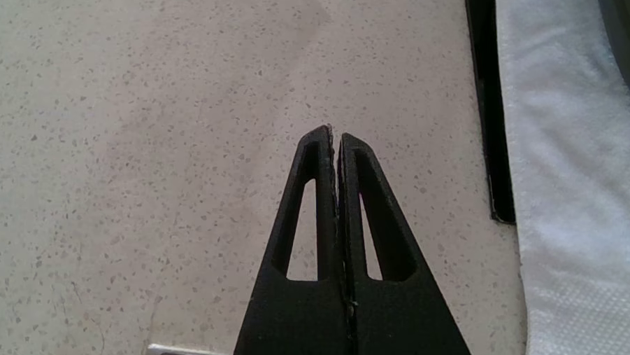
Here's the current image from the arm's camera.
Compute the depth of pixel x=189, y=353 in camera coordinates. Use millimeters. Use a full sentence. The distance between the lens and pixel x=189, y=353 is 272 millimeters.
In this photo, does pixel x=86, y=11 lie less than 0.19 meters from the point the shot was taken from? No.
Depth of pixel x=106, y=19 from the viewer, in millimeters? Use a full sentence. The depth of pixel x=106, y=19 is 385 millimeters.
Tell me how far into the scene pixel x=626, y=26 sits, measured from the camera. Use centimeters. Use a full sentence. In camera coordinates, pixel x=626, y=26 has a depth of 33 centimeters.
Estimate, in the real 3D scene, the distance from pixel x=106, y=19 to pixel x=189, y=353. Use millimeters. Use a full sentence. The segment joining pixel x=106, y=19 and pixel x=189, y=353 has a length of 290 millimeters.
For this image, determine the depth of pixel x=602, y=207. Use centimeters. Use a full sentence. Seen from the camera, pixel x=602, y=207 lies at a depth of 33 centimeters.
